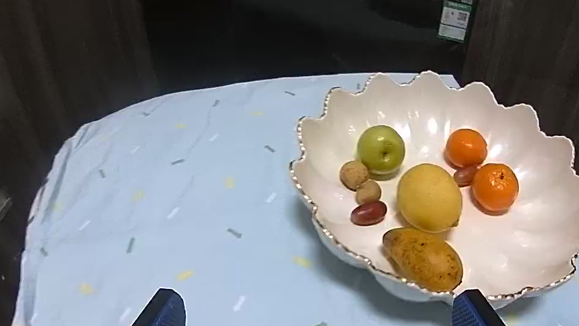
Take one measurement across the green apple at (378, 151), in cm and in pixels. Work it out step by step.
Real size ≈ 4.4 cm
Endpoints: (364, 164), (398, 134)
Apparent size = √((398 - 364)² + (164 - 134)²) = 45 px
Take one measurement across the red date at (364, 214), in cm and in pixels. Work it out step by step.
Real size ≈ 3.4 cm
Endpoints: (350, 217), (387, 210)
Apparent size = √((387 - 350)² + (217 - 210)²) = 38 px
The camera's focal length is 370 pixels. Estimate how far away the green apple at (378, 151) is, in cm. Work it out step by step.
Distance = focal length × real size / apparent size = 370 × 4.4 / 45 = 36.2 cm
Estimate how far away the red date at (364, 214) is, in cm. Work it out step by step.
Distance = focal length × real size / apparent size = 370 × 3.4 / 38 = 33.1 cm
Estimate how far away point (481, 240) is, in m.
0.32
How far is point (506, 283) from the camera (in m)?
0.27
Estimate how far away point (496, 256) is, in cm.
30.4
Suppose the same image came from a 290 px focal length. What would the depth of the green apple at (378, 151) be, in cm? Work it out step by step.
Distance = focal length × real size / apparent size = 290 × 4.4 / 45 = 28.4 cm
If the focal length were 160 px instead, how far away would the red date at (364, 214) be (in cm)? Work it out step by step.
Distance = focal length × real size / apparent size = 160 × 3.4 / 38 = 14.3 cm
